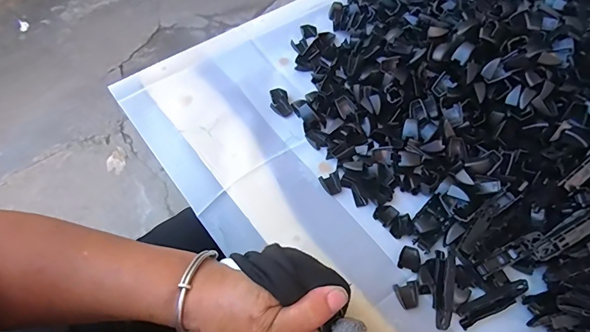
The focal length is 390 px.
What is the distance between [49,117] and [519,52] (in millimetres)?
1082

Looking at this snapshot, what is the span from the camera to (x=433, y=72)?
0.41 meters

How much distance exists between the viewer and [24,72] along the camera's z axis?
3.795 ft

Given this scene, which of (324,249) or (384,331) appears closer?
(384,331)

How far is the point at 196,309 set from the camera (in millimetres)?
262

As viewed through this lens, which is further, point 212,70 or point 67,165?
point 67,165

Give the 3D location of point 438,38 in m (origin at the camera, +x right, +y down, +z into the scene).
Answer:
(0.154, -0.134, 0.410)

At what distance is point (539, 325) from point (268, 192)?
0.865ft

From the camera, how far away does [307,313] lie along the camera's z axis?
0.25 meters

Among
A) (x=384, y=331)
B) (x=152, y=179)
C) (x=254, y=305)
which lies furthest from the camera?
(x=152, y=179)

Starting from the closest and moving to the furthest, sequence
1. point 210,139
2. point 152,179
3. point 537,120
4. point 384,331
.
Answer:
point 384,331 → point 537,120 → point 210,139 → point 152,179

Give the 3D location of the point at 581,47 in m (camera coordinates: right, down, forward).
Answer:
(0.274, -0.113, 0.359)

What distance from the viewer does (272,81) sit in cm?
48.1

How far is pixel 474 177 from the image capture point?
0.36 meters

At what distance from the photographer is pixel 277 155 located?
416 mm

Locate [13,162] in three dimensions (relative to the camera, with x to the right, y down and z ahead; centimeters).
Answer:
(-70.9, -0.5, 104.0)

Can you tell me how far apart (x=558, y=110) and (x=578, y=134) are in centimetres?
3.0

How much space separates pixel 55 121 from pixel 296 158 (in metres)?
0.89

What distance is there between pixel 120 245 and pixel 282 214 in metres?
0.14

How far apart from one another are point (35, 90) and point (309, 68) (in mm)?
992

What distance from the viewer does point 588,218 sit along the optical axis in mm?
304

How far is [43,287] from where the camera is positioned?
26.3 centimetres

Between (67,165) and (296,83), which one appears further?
(67,165)
